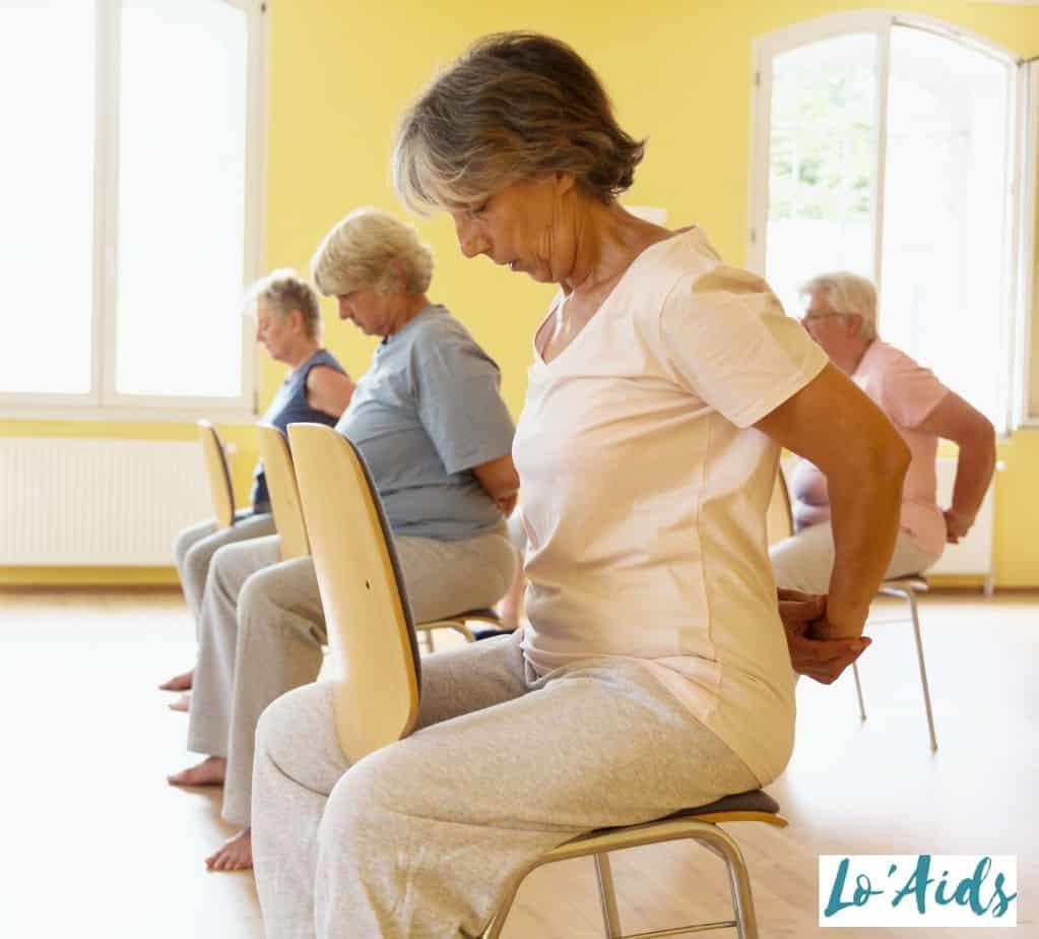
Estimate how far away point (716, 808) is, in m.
1.521
